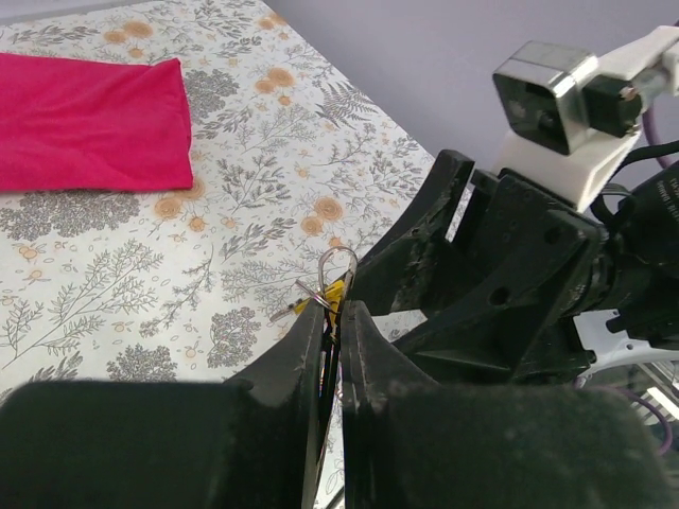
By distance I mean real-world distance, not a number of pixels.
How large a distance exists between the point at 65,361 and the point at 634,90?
452 mm

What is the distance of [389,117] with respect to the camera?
772mm

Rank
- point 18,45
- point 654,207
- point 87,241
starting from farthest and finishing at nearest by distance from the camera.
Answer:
point 18,45 > point 87,241 > point 654,207

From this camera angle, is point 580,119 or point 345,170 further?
point 345,170

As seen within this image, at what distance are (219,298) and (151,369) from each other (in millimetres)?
98

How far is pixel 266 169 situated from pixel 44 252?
0.905ft

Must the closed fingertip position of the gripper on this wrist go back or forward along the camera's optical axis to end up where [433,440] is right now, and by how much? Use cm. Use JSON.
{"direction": "back", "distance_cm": 11.9}

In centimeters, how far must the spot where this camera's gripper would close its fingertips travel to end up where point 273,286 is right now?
33.9

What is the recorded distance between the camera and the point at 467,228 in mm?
235

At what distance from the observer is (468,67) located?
64.1 cm

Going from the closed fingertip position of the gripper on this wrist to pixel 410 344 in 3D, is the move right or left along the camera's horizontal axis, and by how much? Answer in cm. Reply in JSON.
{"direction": "right", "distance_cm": 3.4}

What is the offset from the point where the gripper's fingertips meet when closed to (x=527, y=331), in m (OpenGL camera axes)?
(0.088, -0.014, -0.036)

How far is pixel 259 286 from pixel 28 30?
0.472 meters

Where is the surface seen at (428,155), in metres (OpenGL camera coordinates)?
(0.146, 0.178, -0.701)

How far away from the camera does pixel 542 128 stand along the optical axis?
189mm

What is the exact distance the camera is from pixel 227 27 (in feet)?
2.264

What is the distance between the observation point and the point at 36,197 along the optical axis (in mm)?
436

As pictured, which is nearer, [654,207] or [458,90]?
[654,207]

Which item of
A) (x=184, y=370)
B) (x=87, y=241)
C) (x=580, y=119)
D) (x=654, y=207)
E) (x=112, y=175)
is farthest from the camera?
(x=112, y=175)

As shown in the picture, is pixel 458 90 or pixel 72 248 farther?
pixel 458 90

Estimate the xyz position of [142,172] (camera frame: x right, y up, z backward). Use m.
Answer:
(-0.233, 0.103, -0.480)

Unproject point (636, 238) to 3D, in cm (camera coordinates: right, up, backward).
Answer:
(15.7, 1.2, -21.8)

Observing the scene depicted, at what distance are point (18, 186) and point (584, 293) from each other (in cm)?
51.3

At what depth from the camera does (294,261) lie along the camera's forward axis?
1.660ft

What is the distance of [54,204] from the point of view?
43.9 cm

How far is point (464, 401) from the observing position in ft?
0.107

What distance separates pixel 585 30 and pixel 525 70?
0.471 m
